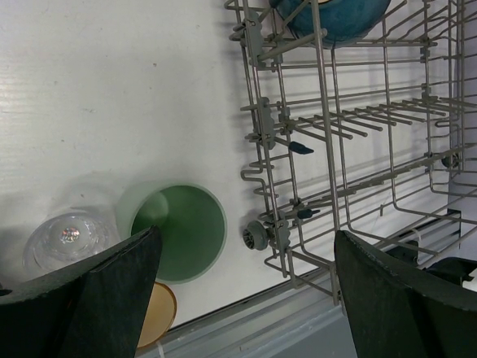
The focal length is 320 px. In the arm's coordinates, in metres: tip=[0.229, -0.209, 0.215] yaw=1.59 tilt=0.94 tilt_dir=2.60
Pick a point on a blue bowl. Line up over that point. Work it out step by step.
Blue bowl: pixel (347, 19)
Going straight down, the gripper lands at: (131, 193)
Gap right in the image ~ 0.147 m
Gap up in the image ~ 0.154 m
Image right, in the arm's axes = (cos(yaw), sin(yaw)) = (cos(1.59), sin(1.59)) = (-0.019, 1.000)
Image up, in the arm's axes = (-sin(yaw), cos(yaw)) = (-1.000, -0.019)
Move = gap right * image right + gap up * image up = 0.147 * (-0.019, 1.000) + 0.154 * (-1.000, -0.019) = (-0.157, 0.144) m
New position = tip + move = (0.229, -0.209) + (-0.157, 0.144) = (0.072, -0.065) m
Length of the move = sqrt((-0.157)**2 + 0.144**2) = 0.213 m
Lined up before the move (within 0.02 m)? 0.213 >= 0.02, so no
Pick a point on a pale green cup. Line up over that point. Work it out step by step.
Pale green cup: pixel (187, 213)
Going straight down, the gripper lands at: (131, 193)
Gap right in the image ~ 0.038 m
Gap up in the image ~ -0.017 m
Image right, in the arm's axes = (cos(yaw), sin(yaw)) = (cos(1.59), sin(1.59)) = (-0.019, 1.000)
Image up, in the arm's axes = (-sin(yaw), cos(yaw)) = (-1.000, -0.019)
Move = gap right * image right + gap up * image up = 0.038 * (-0.019, 1.000) + (-0.017) * (-1.000, -0.019) = (0.016, 0.038) m
New position = tip + move = (0.229, -0.209) + (0.016, 0.038) = (0.245, -0.171) m
Length of the move = sqrt(0.016**2 + 0.038**2) = 0.041 m
Lined up before the move (within 0.02 m)? 0.041 >= 0.02, so no
